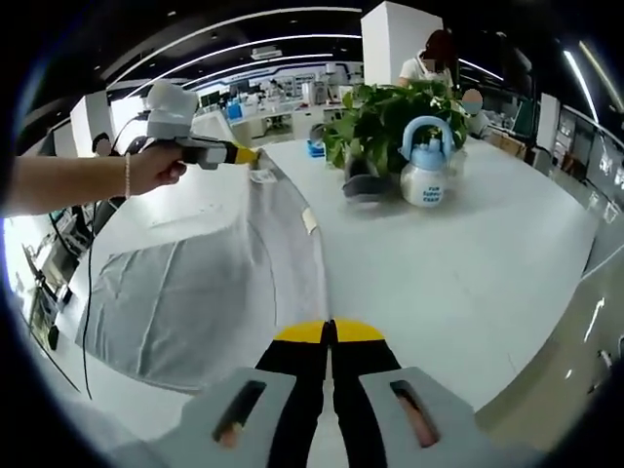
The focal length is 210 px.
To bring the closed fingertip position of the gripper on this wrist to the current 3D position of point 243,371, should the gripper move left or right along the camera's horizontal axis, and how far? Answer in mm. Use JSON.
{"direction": "left", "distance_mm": 40}

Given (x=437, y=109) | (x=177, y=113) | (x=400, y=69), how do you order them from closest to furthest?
(x=177, y=113) → (x=437, y=109) → (x=400, y=69)

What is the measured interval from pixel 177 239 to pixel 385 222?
0.497 meters

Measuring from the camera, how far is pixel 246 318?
266 millimetres

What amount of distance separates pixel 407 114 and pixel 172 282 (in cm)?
59.6

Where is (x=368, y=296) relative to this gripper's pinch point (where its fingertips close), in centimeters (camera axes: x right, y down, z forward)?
(5.6, 4.7, 15.9)

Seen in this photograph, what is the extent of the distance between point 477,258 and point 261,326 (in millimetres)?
393

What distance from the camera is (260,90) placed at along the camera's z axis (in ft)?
16.810

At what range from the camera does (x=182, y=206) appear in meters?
0.564

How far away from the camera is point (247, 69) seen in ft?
15.416

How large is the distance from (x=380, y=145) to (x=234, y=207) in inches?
15.64

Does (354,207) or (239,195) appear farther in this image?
(239,195)

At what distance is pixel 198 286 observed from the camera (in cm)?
31.2

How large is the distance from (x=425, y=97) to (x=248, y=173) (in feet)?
1.354

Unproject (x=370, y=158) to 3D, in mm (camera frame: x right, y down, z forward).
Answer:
(112, -164, 461)

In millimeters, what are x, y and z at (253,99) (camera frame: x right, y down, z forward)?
(-1170, -2148, 2852)

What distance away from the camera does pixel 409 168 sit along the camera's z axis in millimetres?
421

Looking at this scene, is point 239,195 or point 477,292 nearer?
point 477,292

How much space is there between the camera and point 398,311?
0.261 metres

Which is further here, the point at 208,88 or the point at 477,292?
the point at 208,88

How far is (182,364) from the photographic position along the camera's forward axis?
195 mm

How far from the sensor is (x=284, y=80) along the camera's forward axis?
5217mm

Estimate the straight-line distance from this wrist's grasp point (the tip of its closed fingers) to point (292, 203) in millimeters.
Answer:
188

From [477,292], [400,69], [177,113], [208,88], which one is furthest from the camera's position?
[208,88]

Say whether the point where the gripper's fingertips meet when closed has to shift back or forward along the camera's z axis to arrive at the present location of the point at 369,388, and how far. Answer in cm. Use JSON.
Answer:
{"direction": "back", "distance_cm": 7.7}

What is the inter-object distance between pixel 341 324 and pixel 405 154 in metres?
0.408

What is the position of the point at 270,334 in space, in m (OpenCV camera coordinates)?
(-0.071, 0.146, 0.247)
